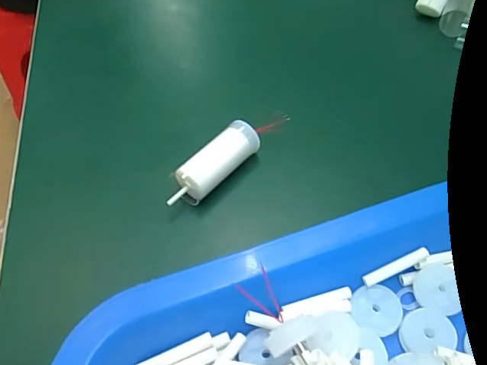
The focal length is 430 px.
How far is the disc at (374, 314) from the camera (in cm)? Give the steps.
Opposite edges: (380, 285), (380, 337)
Physical span ≈ 2.2 cm
Span in pixels = 337 - 285 = 52 px
Distance = focal length * physical span / span in pixels = 430 * 2.2 / 52 = 18.2 cm
